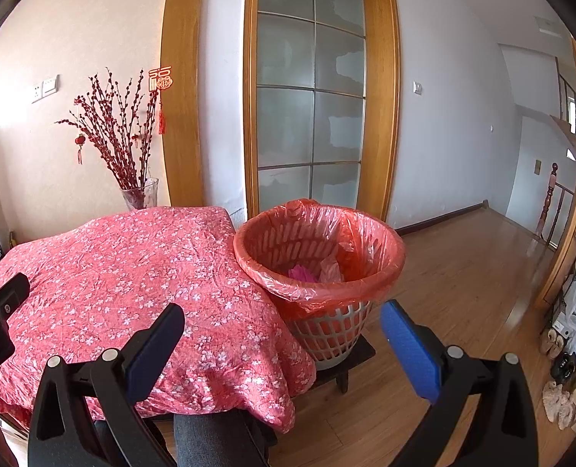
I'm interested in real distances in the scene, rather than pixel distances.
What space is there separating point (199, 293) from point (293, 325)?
15.3cm

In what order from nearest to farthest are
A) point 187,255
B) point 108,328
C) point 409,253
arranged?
1. point 108,328
2. point 187,255
3. point 409,253

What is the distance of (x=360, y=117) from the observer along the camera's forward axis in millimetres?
1535

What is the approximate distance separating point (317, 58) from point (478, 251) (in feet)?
6.897

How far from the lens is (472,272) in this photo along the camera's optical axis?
1.406m

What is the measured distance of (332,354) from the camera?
394mm

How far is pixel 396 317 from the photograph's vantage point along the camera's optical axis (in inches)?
3.66

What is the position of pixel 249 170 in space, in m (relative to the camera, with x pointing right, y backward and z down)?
(-0.178, -1.056, -0.292)

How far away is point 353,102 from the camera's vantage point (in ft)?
4.800

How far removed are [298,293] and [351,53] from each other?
5.681 feet

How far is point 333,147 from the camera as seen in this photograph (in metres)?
1.570

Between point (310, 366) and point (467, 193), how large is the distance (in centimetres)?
298.0

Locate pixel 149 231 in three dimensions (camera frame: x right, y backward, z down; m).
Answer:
(-0.279, -0.417, -0.005)

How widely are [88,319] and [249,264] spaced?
0.788 feet

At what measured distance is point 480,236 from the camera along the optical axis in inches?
76.35

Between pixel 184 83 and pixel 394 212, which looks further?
pixel 394 212

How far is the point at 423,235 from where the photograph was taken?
189.9 cm

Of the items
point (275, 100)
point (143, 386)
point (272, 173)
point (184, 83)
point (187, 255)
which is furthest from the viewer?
point (272, 173)

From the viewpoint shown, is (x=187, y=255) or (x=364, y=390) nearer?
(x=187, y=255)

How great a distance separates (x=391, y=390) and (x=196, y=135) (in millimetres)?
1336

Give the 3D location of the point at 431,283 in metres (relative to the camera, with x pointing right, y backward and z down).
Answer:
(0.947, -1.323, 0.326)

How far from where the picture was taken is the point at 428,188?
180.5 centimetres

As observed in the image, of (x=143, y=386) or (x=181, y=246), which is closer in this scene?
(x=143, y=386)
